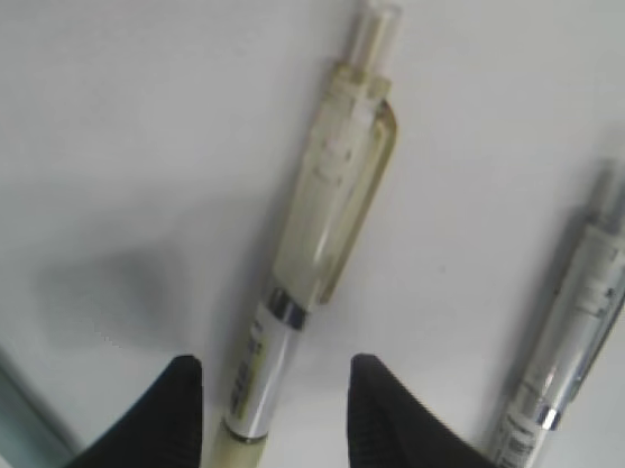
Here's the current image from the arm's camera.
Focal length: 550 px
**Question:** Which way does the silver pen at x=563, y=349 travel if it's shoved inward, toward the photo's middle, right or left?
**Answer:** Left

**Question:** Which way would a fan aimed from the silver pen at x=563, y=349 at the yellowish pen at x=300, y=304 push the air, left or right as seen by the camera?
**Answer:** Left

